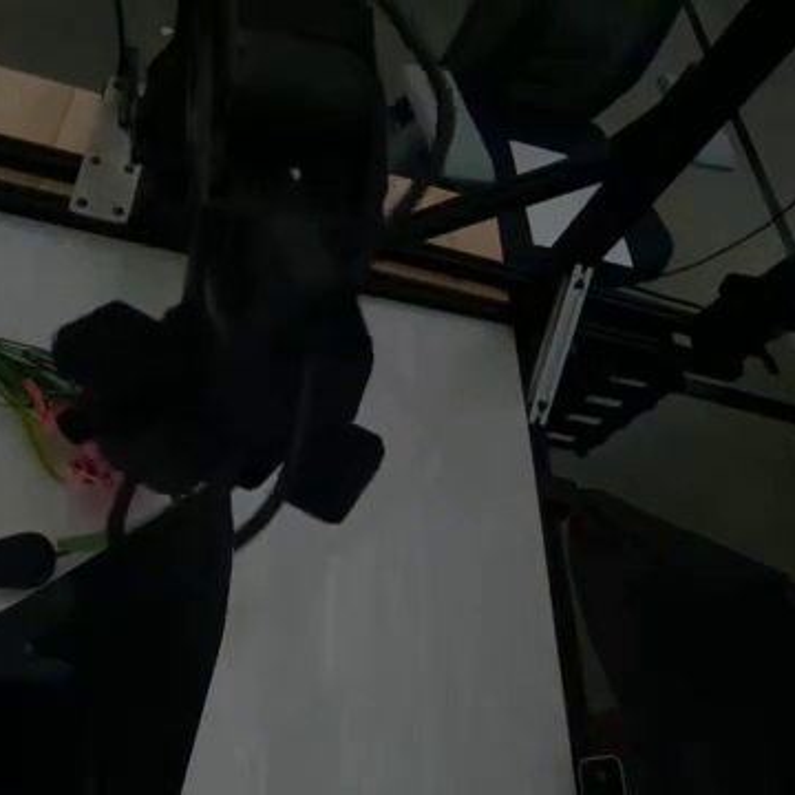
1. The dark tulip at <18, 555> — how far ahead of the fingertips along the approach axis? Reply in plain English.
Moving straight along its axis, the tool tip reaches the level of the dark tulip at <18, 555> after 29.1 cm.
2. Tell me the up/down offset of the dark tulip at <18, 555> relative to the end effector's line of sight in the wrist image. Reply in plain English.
In the tool frame, the dark tulip at <18, 555>'s up/down displacement from the approach line is 18.6 cm down.
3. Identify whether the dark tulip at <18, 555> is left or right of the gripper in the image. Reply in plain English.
To line up with the dark tulip at <18, 555>, the gripper must shift left.
